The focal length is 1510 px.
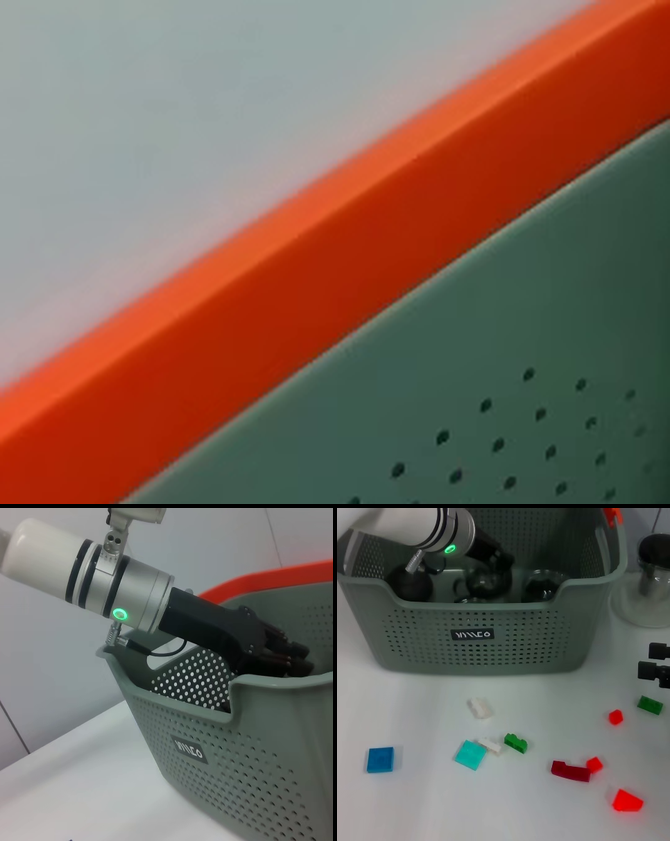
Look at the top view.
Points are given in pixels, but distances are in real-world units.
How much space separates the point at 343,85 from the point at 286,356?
42 millimetres

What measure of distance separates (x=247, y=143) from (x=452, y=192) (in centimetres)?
3.5

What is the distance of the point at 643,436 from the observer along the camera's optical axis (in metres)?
0.286

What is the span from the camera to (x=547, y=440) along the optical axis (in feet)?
0.891

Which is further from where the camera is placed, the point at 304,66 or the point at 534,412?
the point at 534,412

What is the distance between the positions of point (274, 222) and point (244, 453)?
0.118 feet

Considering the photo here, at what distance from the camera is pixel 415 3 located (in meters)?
0.234

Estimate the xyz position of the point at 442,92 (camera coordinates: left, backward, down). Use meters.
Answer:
(-0.017, -0.242, -0.025)

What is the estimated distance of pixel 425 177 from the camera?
0.235 m

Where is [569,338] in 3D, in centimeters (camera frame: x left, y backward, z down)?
(-4.1, -26.4, 1.5)

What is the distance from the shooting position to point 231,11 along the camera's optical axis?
0.215 m

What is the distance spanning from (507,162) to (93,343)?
7.2cm

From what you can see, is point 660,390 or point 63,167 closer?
point 63,167

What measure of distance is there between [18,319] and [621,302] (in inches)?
4.27

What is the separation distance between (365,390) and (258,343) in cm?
2.3

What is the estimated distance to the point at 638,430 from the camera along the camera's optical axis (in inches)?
11.19

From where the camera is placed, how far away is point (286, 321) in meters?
0.230

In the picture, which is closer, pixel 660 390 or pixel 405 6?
pixel 405 6

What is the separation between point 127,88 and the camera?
0.691 feet

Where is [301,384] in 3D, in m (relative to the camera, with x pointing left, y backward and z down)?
(0.005, -0.236, 0.020)

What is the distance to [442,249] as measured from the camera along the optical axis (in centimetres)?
24.2
